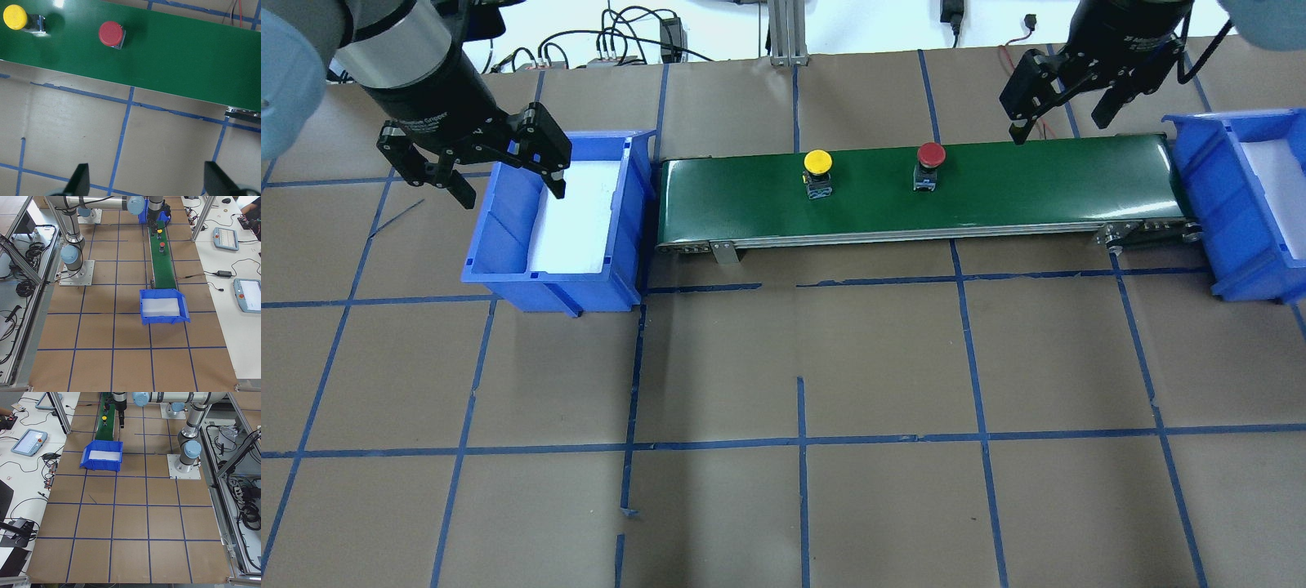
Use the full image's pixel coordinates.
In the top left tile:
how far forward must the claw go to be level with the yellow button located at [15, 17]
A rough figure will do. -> 17 centimeters
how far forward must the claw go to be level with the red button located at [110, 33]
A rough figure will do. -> 16 centimeters
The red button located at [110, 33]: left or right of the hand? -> left
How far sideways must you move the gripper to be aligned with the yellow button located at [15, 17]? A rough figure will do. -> left 20 centimeters
